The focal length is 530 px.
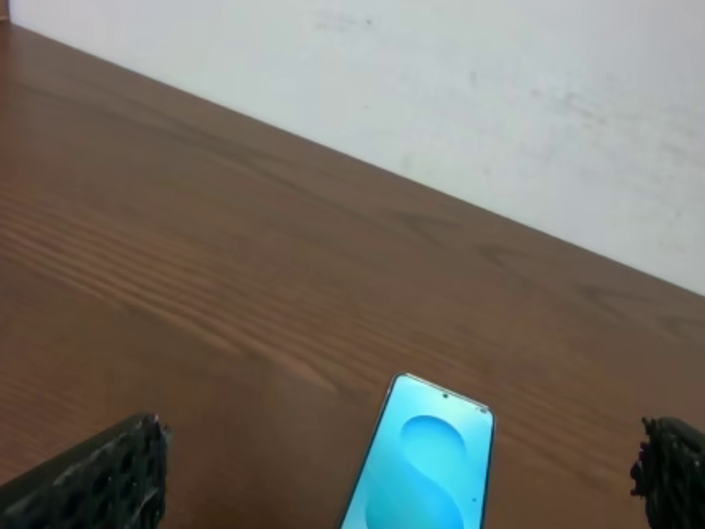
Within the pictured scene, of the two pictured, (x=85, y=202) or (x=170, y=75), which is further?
(x=170, y=75)

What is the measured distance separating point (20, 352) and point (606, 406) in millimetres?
380

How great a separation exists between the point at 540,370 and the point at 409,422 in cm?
14.1

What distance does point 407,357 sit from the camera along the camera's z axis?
0.365 meters

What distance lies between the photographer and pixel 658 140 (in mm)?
532

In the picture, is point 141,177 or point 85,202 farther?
point 141,177

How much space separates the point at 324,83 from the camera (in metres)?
0.588

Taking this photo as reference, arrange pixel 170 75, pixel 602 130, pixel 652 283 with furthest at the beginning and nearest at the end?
pixel 170 75, pixel 652 283, pixel 602 130

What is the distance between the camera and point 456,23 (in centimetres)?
52.7

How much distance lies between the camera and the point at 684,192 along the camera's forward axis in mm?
551

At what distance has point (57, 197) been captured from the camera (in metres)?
0.401

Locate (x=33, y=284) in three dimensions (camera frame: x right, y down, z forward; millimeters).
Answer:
(-186, 12, 326)

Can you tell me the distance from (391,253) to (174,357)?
21.8cm

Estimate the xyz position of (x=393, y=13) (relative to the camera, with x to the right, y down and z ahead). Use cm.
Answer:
(4.2, -25.8, 53.7)

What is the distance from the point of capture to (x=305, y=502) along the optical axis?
0.260 m

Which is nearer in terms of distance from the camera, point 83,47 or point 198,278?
point 198,278

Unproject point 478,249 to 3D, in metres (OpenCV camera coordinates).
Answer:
(0.129, -0.016, 0.525)

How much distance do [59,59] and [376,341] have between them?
1.628 feet

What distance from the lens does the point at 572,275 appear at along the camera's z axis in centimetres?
53.9

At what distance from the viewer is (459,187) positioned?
609 millimetres

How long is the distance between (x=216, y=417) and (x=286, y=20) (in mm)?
440

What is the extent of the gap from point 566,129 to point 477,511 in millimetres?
427

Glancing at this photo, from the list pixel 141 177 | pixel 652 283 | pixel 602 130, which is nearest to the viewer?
pixel 141 177
